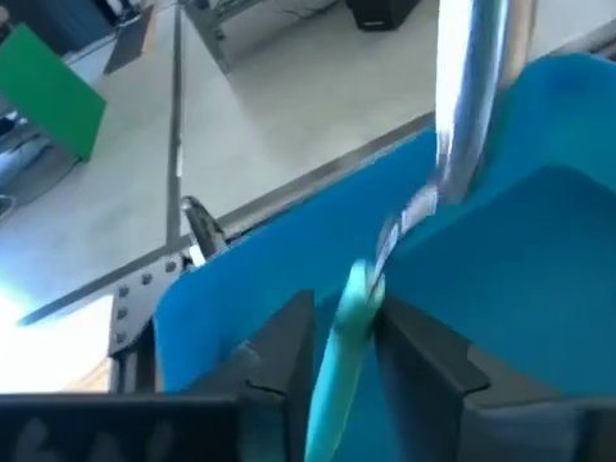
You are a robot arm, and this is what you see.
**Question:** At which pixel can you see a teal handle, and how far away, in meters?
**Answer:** (339, 366), 0.10 metres

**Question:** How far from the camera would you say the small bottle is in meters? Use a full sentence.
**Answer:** This photo doesn't show any small bottle.

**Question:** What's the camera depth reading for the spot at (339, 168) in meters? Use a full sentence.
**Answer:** The spot at (339, 168) lies at roughly 1.68 metres from the camera.

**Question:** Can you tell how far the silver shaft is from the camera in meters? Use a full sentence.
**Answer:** Seen from the camera, the silver shaft lies at a depth of 0.08 metres.

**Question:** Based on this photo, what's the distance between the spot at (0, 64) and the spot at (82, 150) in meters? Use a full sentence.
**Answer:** Measured point to point, the spot at (0, 64) and the spot at (82, 150) are 0.63 metres apart.

